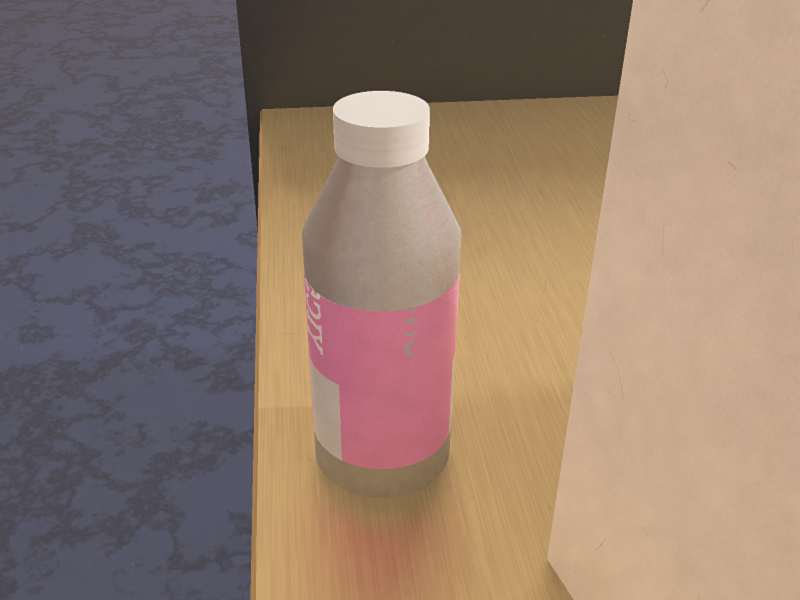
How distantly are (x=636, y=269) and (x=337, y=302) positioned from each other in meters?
0.10

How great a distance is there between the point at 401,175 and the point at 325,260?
0.119 feet

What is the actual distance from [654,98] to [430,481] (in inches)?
7.24

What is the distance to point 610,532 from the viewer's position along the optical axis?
0.26 metres

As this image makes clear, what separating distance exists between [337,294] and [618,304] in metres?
0.09

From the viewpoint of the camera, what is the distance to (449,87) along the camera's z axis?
0.66 metres

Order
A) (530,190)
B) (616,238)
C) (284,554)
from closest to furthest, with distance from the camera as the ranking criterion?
(616,238)
(284,554)
(530,190)

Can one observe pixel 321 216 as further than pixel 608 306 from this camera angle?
Yes

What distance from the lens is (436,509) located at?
1.063ft

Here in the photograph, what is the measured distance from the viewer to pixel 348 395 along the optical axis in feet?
1.00

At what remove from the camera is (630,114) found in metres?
0.21

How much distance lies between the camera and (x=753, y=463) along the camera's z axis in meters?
0.19

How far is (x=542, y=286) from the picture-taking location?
0.45m

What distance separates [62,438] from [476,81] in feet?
2.98

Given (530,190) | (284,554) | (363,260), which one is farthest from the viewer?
(530,190)

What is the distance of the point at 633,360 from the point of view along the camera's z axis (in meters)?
0.23

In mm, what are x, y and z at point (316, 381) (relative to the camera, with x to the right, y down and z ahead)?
(-30, 29, 315)

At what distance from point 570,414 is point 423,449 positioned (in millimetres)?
72

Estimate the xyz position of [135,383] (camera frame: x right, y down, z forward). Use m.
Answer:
(-0.419, 0.132, 1.385)

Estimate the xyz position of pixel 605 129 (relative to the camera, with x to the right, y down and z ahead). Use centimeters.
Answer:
(14.6, -12.1, 62.1)

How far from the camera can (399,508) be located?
32.4 centimetres
